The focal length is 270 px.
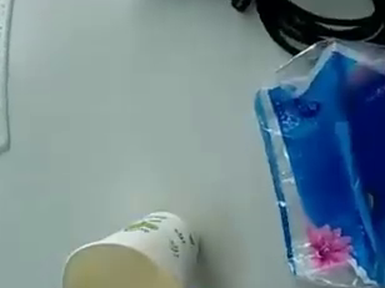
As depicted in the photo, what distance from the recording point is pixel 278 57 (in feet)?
0.548

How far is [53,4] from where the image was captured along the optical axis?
240 millimetres

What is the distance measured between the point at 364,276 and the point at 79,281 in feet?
0.502

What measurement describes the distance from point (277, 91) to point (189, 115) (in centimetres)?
6.4

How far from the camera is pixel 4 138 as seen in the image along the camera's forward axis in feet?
0.867

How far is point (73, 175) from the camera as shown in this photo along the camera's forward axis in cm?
22.4

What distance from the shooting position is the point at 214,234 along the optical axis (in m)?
0.181

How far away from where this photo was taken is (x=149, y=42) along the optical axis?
0.198 meters

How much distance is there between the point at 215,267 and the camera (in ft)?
0.591

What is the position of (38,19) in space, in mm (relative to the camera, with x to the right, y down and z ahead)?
(-176, -155, 248)

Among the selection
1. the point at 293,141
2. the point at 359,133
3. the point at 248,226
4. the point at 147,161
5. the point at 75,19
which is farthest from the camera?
the point at 75,19

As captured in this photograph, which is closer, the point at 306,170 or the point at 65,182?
the point at 306,170

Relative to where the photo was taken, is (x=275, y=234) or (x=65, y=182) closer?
(x=275, y=234)

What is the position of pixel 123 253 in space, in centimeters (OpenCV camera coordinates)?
(-3.2, 5.0, 11.1)

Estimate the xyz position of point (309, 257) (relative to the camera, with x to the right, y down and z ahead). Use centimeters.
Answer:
(8.2, 7.5, 15.6)

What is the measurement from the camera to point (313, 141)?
14.3 centimetres

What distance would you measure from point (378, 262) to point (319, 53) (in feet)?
0.374

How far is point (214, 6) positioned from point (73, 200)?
206 millimetres

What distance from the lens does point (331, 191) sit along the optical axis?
5.43 inches

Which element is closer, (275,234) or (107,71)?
(275,234)

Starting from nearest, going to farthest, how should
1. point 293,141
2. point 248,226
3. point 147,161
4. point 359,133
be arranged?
point 359,133 < point 293,141 < point 248,226 < point 147,161

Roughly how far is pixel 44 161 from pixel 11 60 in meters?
0.148

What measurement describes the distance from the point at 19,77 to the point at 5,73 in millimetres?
39
